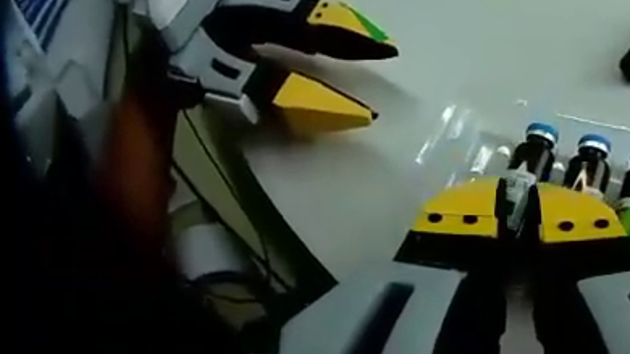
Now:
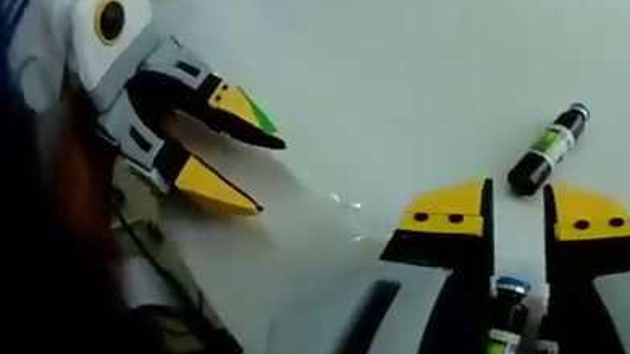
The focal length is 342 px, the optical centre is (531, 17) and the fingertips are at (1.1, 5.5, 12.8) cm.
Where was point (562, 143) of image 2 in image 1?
out of view
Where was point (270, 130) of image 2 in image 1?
[381, 38]
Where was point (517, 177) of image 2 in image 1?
[629, 62]
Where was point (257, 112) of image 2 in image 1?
[365, 22]
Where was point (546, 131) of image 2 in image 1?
out of view
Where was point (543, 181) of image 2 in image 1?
out of view
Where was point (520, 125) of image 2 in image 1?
[615, 27]
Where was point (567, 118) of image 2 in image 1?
out of view
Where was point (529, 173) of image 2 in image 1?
out of view
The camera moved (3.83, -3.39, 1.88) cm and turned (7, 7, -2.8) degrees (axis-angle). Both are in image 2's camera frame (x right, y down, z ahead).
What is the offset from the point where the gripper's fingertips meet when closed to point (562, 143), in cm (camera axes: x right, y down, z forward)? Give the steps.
Same point in image 1: out of view, so can't triangulate
Depth by eye ≈ 18.3 cm
Right of the camera ≈ 1.8 cm
Down from the camera ≈ 7.1 cm
Offset = (right, down, depth) − fingertips = (1.8, 7.1, 18.3) − (1.1, 5.5, 12.8) = (0.7, 1.6, 5.5) cm
Would the fingertips close on that exact spot? no
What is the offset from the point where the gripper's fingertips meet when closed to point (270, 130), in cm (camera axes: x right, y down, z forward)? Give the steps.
Same point in image 1: (381, 38)
Lens distortion: too large to triangulate
Depth by eye ≈ 13.7 cm
Right of the camera ≈ -14.1 cm
Down from the camera ≈ 6.1 cm
Offset = (right, down, depth) − fingertips = (-14.1, 6.1, 13.7) − (1.1, 5.5, 12.8) = (-15.2, 0.6, 0.9) cm
Would the fingertips close on that exact spot? no
